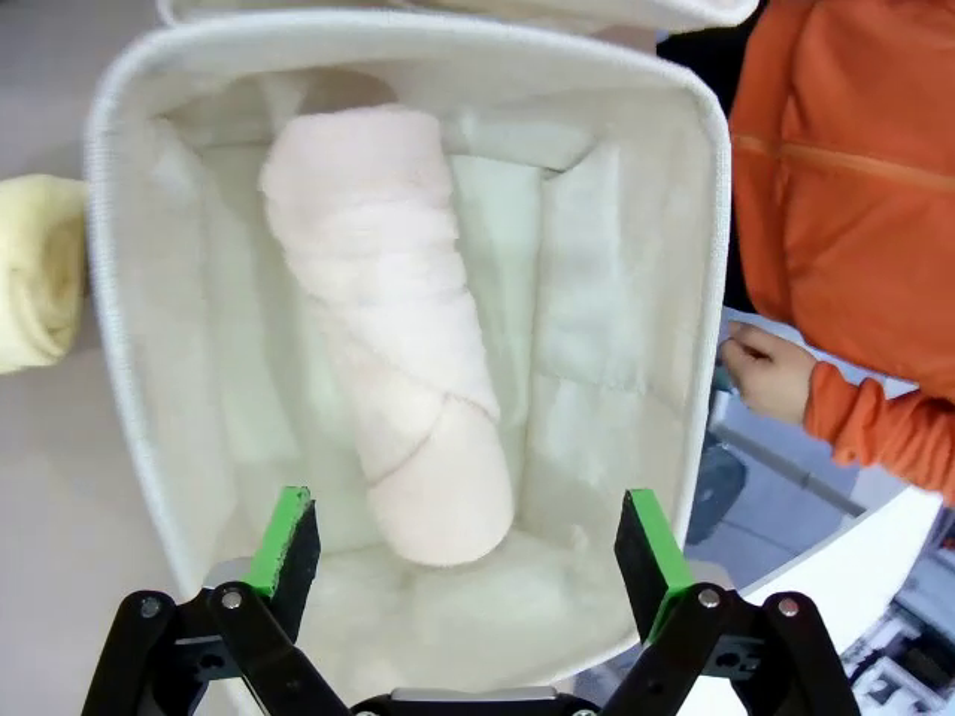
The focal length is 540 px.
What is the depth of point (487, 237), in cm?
29.0
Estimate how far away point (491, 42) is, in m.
0.141
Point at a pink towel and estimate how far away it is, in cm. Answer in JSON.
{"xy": [355, 179], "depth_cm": 18.7}
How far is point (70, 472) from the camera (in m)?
0.229
